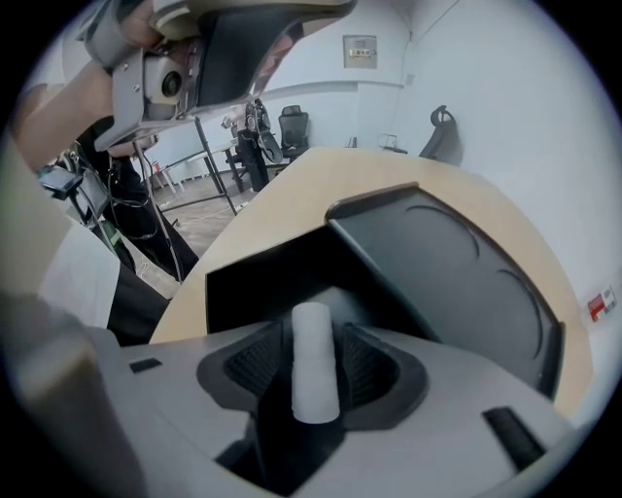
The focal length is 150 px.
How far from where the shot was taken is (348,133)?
79.95 inches

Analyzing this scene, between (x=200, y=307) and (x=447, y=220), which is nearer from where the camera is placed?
(x=447, y=220)

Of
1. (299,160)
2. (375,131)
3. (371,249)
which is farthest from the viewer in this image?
(375,131)

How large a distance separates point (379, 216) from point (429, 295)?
8.4 centimetres

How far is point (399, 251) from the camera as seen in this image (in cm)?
10.8

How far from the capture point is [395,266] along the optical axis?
9.9 centimetres

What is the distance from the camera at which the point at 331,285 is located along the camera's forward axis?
17.0 centimetres

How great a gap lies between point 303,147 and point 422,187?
7.920 feet

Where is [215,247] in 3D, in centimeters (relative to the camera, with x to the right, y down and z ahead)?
(-17.3, -0.4, 23.1)

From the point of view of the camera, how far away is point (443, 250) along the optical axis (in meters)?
0.10

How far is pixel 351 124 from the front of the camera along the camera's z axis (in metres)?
1.91

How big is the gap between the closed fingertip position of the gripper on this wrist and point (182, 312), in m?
0.18

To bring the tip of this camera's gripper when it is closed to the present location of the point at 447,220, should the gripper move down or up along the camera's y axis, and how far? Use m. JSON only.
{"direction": "up", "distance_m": 0.085}

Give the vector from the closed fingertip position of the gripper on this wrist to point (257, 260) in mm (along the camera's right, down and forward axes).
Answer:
(-47, -43, 30)

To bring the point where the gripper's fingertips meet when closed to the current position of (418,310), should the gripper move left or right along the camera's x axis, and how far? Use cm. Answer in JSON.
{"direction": "right", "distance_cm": 7.3}

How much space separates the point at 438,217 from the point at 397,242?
0.247 feet

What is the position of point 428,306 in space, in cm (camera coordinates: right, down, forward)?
(7.4, 3.7, 7.6)

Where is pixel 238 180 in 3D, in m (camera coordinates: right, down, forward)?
(-1.243, -1.151, 2.156)

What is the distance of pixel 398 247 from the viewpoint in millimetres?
110

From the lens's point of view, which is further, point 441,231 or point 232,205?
point 232,205

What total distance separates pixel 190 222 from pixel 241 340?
245.3 centimetres

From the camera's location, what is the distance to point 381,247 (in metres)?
0.11

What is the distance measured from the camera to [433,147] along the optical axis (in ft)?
2.43

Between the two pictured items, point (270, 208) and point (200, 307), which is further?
point (270, 208)

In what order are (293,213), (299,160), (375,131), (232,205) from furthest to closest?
(375,131)
(232,205)
(299,160)
(293,213)

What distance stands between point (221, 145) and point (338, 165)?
2.17 metres

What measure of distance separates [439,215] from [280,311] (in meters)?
0.21
